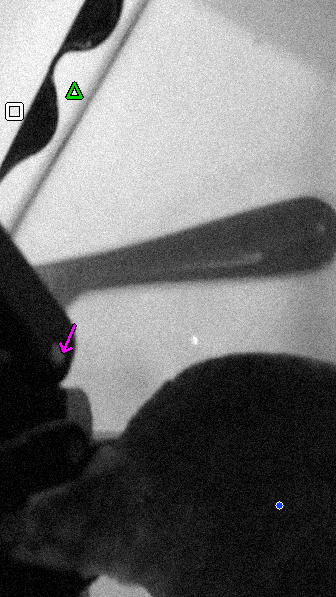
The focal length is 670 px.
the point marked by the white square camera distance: 25 cm
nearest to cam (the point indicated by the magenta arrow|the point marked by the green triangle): The point indicated by the magenta arrow
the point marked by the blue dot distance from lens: 13 cm
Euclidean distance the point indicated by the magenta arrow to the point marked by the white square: 16 cm
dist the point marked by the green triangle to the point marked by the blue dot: 17 cm
